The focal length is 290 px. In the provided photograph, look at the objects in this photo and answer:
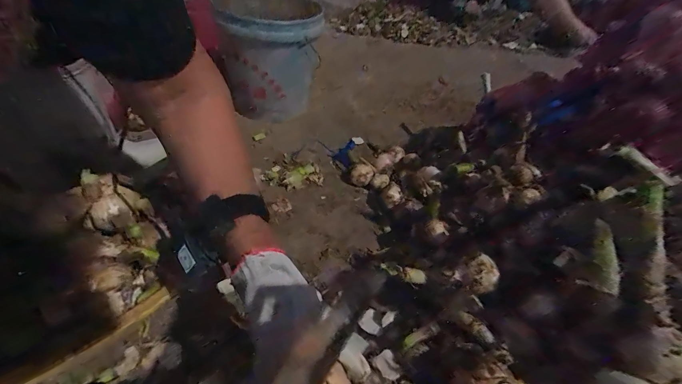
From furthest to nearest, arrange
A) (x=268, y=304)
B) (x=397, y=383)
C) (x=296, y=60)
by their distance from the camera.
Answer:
(x=296, y=60)
(x=397, y=383)
(x=268, y=304)

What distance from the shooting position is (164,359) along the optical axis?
36.7 centimetres

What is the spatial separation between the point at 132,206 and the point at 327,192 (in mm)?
351

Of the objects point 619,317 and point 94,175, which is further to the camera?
point 94,175

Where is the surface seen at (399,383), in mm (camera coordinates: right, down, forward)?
(68, 221, 339)

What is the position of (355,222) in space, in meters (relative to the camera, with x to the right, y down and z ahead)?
(0.029, 0.060, 0.588)

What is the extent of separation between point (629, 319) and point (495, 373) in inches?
4.63

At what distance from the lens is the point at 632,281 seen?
232 millimetres

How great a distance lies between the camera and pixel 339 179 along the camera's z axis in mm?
671

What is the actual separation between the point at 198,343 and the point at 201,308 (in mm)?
42

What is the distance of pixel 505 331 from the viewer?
0.33m

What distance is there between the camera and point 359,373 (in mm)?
206

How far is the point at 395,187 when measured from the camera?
0.60 metres

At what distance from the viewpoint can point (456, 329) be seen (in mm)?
344

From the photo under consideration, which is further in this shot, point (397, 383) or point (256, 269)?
point (397, 383)

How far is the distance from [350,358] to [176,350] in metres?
0.28

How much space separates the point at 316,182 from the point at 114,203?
36.1 centimetres

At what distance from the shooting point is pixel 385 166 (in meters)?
0.66

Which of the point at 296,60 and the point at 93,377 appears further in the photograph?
the point at 296,60

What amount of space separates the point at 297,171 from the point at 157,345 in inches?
15.31

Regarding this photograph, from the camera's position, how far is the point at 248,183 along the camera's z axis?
0.912 ft

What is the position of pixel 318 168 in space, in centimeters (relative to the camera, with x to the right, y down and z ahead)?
(-5.2, -5.3, 66.4)

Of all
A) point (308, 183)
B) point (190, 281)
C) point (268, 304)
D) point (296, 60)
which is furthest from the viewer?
point (296, 60)
